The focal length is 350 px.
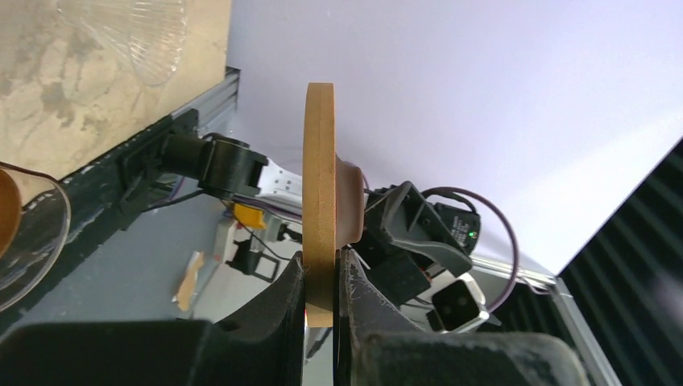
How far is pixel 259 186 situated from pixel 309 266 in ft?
1.404

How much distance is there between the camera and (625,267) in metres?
2.525

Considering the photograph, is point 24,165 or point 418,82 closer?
point 24,165

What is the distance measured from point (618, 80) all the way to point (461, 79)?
29.7 centimetres

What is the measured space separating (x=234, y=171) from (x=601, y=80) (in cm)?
70.5

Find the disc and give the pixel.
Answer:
[320, 177]

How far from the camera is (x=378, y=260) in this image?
0.351 metres

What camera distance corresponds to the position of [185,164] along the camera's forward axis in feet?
1.641

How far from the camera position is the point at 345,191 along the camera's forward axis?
152 millimetres

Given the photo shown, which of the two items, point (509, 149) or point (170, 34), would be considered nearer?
point (170, 34)

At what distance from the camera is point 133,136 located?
451 millimetres

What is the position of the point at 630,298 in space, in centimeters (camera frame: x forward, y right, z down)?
(241.9, 200.4, 72.5)

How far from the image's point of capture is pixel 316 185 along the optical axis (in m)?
0.123

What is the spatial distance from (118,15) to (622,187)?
3.225 ft

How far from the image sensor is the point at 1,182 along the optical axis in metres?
0.179

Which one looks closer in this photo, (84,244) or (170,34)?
(84,244)

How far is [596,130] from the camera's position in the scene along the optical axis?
0.719 metres

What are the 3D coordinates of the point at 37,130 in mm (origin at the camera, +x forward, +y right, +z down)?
(305, -276, -59)
